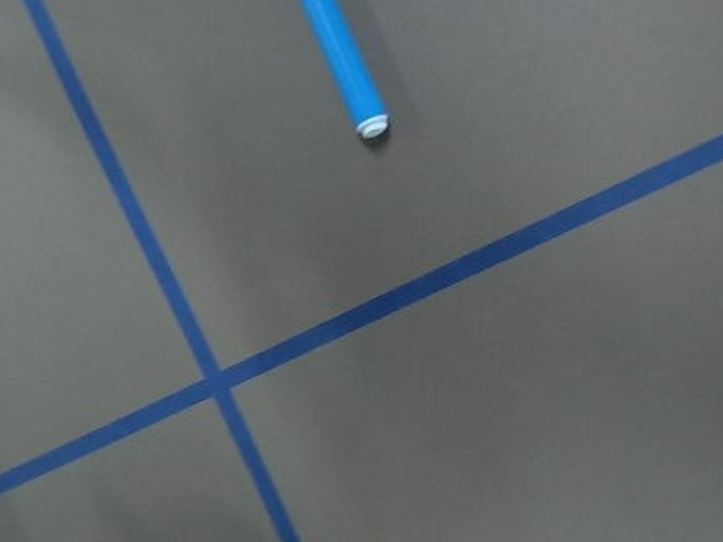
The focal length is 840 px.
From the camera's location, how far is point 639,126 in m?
0.359

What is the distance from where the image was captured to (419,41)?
38.6 centimetres

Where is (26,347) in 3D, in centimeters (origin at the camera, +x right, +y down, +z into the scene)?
(-17.9, 4.1, 46.2)

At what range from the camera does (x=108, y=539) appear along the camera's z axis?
456 mm

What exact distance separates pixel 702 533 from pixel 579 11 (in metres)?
0.237

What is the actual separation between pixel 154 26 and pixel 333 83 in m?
0.098

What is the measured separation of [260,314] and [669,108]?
8.40 inches

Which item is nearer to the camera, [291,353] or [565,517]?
[565,517]

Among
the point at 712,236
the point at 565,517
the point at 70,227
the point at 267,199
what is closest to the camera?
the point at 712,236

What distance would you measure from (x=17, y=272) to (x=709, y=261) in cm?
34.9

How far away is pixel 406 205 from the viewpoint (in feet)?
1.291

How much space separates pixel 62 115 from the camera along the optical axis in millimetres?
445

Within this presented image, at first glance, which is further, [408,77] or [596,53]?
[408,77]

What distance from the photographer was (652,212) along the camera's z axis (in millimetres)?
360

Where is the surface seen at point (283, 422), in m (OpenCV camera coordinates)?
(-0.038, 0.075, 0.420)

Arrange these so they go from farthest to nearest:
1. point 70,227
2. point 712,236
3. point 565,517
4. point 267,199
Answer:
point 70,227
point 267,199
point 565,517
point 712,236

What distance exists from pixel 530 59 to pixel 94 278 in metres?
0.246

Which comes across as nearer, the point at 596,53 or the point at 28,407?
the point at 596,53

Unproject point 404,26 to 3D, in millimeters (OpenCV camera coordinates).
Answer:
(20, -112, 388)

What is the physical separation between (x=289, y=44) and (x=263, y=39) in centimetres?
1.3

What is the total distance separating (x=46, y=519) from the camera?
468 millimetres

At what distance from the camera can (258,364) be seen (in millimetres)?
422

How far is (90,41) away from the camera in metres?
0.437
